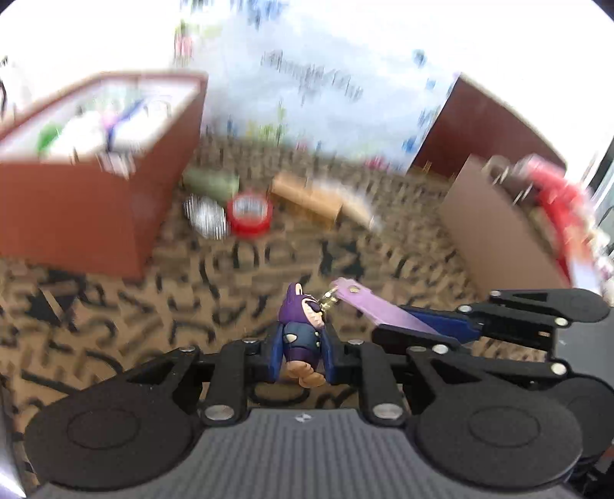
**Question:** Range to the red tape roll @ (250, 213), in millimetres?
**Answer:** 279 millimetres

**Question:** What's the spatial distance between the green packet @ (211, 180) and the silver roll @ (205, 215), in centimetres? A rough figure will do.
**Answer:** 4 centimetres

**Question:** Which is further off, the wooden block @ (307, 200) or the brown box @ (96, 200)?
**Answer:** the wooden block

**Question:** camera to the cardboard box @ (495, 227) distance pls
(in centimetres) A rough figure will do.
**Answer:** 31 centimetres

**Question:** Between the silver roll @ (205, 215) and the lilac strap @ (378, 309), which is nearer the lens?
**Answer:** the lilac strap

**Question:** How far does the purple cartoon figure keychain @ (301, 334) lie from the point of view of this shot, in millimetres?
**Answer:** 131 millimetres

